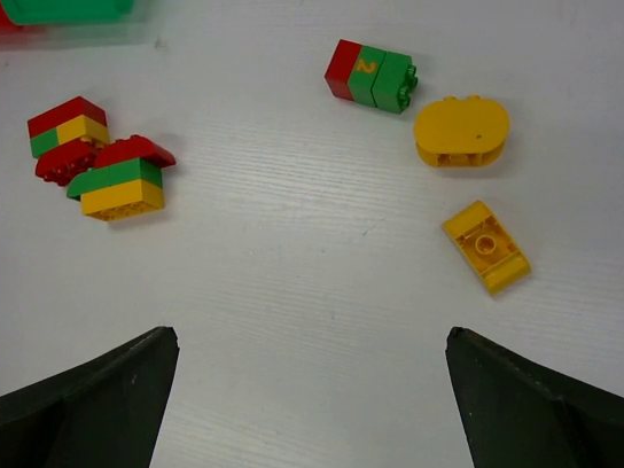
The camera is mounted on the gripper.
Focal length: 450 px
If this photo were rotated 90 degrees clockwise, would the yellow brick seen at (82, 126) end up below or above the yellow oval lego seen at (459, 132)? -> above
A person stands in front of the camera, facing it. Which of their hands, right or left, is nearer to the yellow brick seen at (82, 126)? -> right
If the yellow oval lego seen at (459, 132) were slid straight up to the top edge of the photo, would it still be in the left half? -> no
